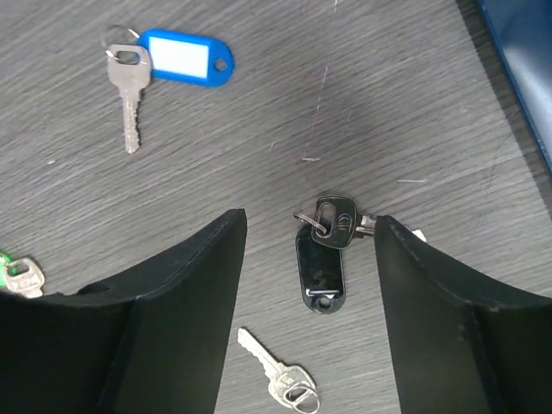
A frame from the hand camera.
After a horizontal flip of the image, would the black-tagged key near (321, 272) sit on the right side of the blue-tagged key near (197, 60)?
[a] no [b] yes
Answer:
[a] no
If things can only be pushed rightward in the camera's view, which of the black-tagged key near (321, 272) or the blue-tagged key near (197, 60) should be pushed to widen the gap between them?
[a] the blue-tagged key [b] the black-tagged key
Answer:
[b] the black-tagged key
